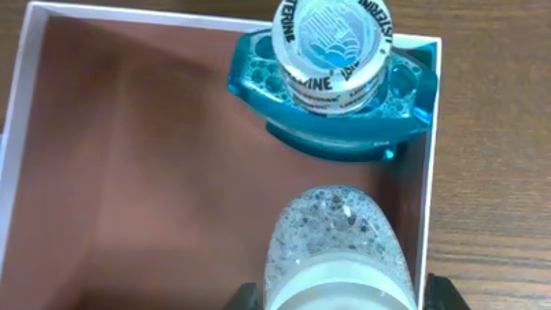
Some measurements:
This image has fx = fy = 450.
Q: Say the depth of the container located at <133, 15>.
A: Its depth is about 0.215 m.
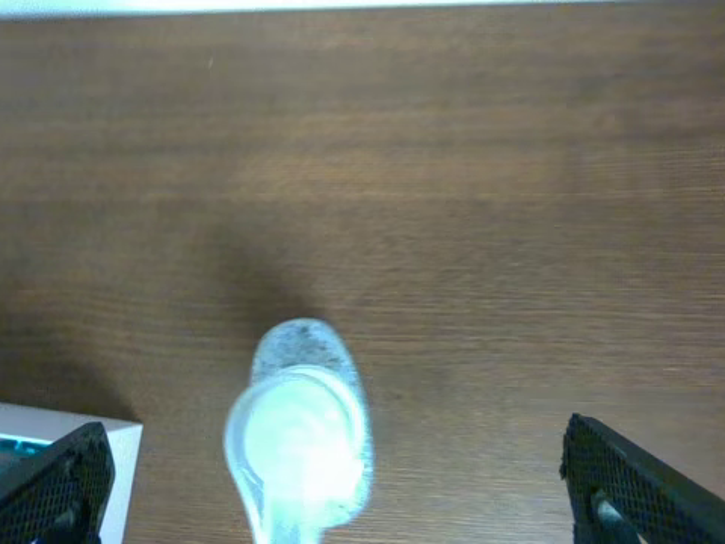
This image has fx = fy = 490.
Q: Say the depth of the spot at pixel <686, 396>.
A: Its depth is about 0.298 m.
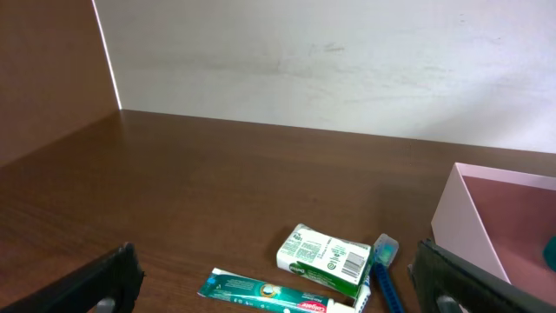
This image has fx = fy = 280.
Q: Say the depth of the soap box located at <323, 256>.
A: Its depth is about 0.277 m.
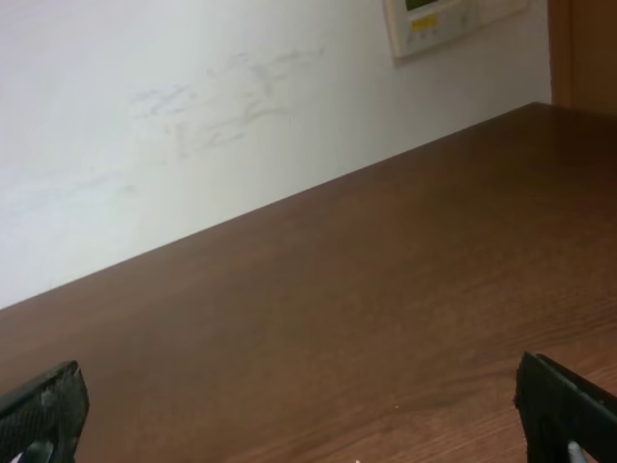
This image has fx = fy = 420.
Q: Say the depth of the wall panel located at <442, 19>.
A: Its depth is about 0.589 m.
